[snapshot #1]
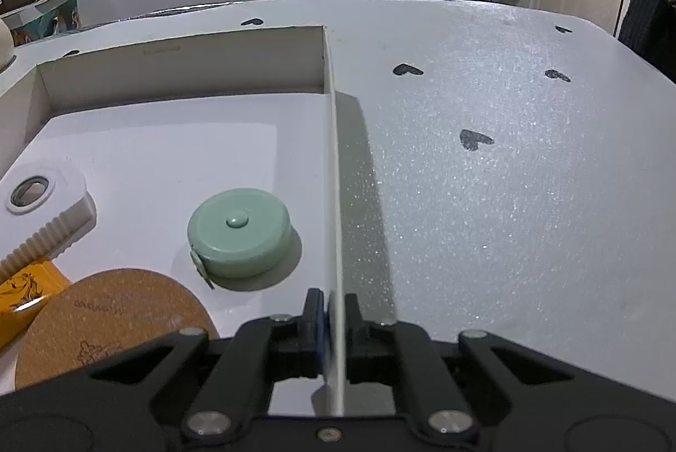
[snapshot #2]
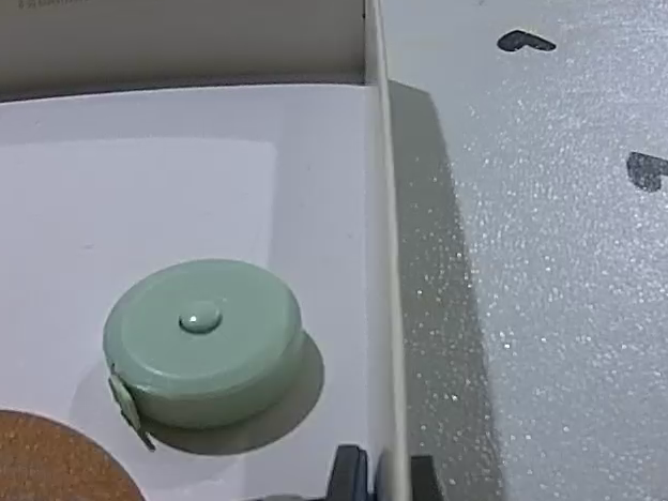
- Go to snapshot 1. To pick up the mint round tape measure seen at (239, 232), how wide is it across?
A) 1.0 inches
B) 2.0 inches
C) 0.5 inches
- B
